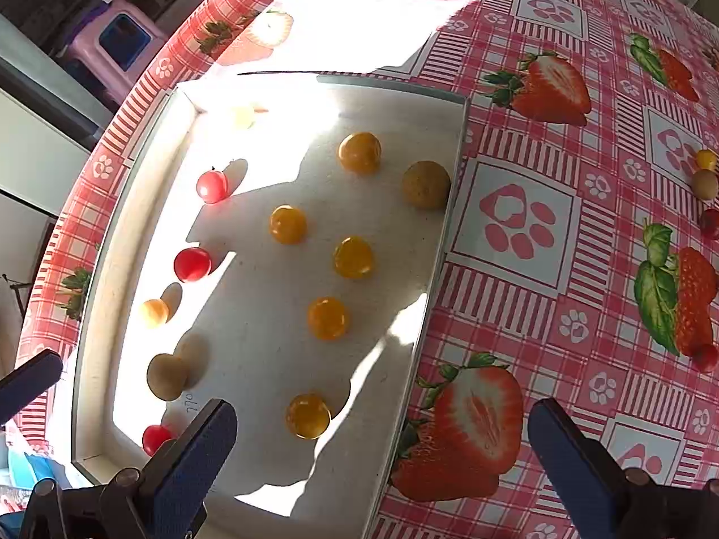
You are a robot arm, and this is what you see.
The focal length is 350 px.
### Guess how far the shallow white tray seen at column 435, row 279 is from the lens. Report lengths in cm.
About 15.3 cm

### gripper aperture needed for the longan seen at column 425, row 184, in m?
About 0.026 m

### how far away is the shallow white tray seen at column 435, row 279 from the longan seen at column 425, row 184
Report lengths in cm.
About 5.5 cm

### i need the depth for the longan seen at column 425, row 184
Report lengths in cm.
About 17.4 cm

